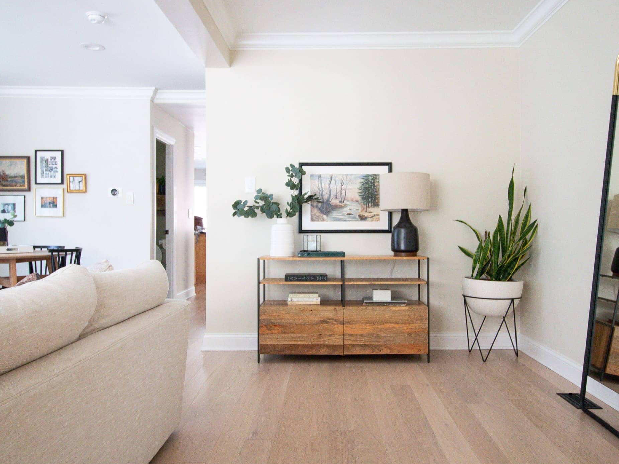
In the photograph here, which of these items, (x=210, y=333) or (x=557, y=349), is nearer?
(x=557, y=349)

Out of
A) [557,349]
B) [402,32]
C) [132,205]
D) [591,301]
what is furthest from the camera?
[132,205]

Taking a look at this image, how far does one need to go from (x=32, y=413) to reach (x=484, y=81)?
12.0 feet

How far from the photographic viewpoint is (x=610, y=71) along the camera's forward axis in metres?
2.38

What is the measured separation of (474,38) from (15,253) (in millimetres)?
4143

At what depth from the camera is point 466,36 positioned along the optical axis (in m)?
3.52

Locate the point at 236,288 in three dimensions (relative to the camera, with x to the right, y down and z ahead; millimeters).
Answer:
(-593, 463, 3654)

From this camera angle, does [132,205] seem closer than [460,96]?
No

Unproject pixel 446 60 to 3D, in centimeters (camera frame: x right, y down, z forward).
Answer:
(113, -141, 357)

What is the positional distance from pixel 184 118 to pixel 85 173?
1497mm

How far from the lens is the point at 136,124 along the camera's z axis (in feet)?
16.3

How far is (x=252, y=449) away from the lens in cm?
193

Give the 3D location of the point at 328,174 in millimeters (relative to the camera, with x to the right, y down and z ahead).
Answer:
(163, -471, 3602)

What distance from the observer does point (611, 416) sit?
7.19 ft

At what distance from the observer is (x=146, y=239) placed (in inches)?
196

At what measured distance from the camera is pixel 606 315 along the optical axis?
7.32 ft

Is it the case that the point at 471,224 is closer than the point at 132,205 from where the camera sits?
Yes

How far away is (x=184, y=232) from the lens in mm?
6216

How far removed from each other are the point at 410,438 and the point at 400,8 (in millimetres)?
2789

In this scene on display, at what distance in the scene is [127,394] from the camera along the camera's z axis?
4.92 ft

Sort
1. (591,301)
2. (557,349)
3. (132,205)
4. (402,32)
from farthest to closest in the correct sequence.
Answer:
1. (132,205)
2. (402,32)
3. (557,349)
4. (591,301)

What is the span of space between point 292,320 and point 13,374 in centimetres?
224

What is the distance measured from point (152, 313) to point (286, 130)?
220 centimetres
